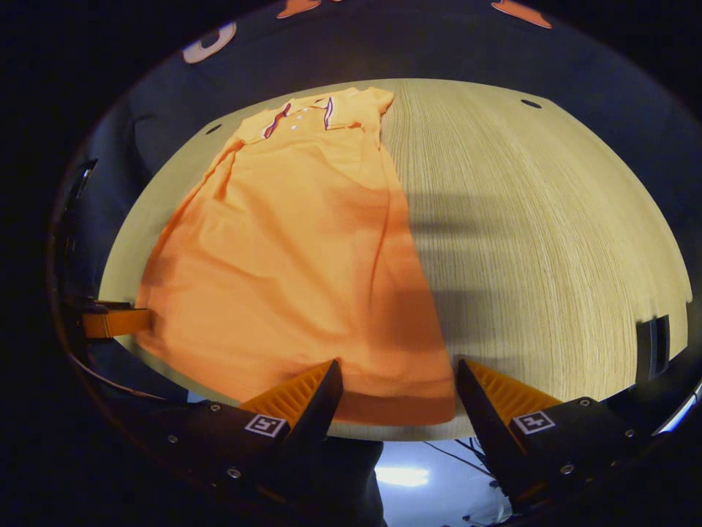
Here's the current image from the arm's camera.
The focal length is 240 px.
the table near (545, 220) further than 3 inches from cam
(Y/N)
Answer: Y
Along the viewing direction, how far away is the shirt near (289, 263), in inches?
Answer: 7.4 inches, roughly.
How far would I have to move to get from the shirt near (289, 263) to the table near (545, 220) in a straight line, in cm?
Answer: Best guess: 23.4 centimeters.
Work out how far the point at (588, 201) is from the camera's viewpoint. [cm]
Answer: 15.2 centimeters.
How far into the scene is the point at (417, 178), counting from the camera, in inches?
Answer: It's about 8.3 inches away.
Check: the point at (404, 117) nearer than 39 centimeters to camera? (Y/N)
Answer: Y
